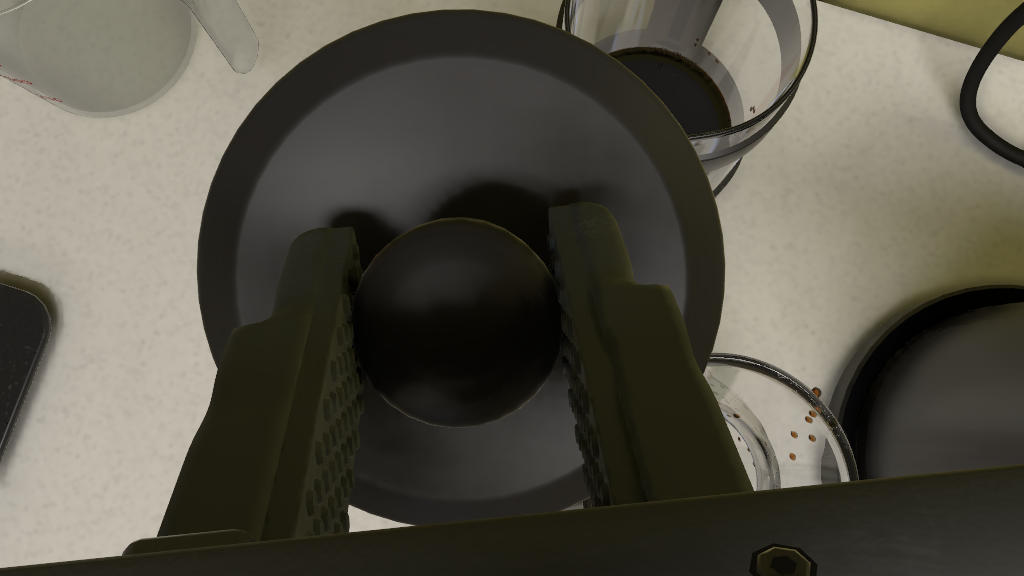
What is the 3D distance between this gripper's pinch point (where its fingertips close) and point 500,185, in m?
0.018

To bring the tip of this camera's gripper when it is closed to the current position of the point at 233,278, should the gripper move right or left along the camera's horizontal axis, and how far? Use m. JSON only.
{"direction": "left", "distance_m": 0.041}

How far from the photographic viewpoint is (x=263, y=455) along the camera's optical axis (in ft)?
0.348

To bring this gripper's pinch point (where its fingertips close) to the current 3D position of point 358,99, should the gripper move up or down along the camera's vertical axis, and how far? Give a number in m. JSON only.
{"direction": "up", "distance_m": 0.029}

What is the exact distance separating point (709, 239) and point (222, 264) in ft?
0.289

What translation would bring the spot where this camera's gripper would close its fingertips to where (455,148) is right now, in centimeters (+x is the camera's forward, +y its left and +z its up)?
(0.6, 0.1, 2.1)

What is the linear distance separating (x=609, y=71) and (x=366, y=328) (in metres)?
0.066

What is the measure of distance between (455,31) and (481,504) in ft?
0.284

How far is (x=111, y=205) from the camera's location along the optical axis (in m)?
0.528

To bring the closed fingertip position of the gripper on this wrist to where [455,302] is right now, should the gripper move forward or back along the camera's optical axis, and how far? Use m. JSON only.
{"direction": "back", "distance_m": 0.024}

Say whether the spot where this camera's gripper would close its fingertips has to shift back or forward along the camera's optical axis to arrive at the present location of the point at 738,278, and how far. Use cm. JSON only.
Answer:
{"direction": "forward", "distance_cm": 35.6}

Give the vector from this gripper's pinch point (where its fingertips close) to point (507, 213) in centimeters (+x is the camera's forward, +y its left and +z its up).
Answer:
(0.8, -0.8, 1.0)

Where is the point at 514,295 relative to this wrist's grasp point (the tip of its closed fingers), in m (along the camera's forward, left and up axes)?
(-0.024, -0.010, -0.004)

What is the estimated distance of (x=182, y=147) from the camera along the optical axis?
20.99 inches

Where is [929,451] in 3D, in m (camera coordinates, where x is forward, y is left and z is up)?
(0.413, -0.177, -0.069)

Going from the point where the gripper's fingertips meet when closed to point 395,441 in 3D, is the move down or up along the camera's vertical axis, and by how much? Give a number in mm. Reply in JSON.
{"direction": "down", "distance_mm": 32}

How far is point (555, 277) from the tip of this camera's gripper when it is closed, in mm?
18

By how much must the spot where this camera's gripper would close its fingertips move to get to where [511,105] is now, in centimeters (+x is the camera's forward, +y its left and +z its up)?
(0.5, -0.9, 2.8)

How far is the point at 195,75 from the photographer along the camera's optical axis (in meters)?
0.539

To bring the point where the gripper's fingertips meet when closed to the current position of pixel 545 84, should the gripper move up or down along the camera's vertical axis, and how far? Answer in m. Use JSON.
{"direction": "up", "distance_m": 0.032}
